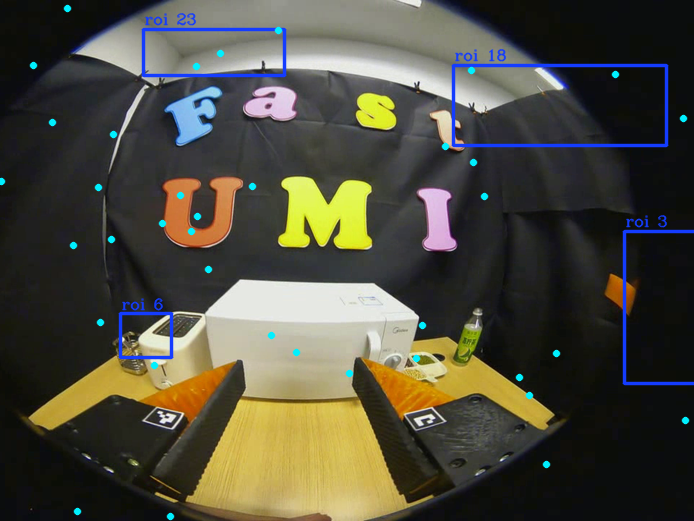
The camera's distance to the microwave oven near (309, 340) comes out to 38.0 cm.
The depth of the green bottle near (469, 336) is 58.8 cm.
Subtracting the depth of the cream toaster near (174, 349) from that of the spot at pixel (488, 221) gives 69.5 cm.
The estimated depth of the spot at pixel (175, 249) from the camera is 66.6 cm.
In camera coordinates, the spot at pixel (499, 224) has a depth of 102.5 cm.
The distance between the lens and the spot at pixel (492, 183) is 99.7 cm.
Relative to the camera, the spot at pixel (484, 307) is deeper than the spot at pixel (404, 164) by 14.1 cm.
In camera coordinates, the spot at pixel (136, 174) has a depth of 56.7 cm.
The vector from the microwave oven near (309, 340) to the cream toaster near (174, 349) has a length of 25.8 cm.
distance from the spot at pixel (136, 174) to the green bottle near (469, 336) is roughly 135.5 cm
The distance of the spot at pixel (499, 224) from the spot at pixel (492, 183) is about 24.6 cm.
